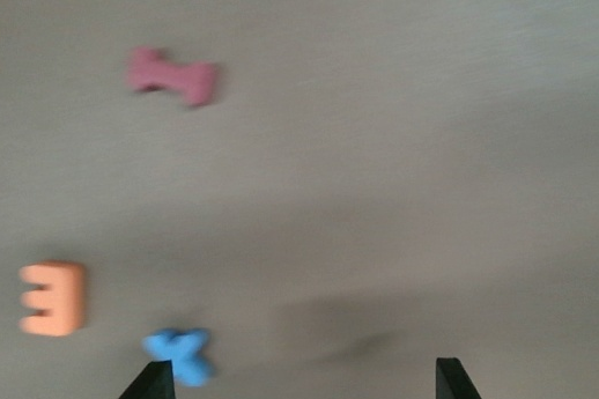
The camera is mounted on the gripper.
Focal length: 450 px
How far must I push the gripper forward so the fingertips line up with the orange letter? 31 mm
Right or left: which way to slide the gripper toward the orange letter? left
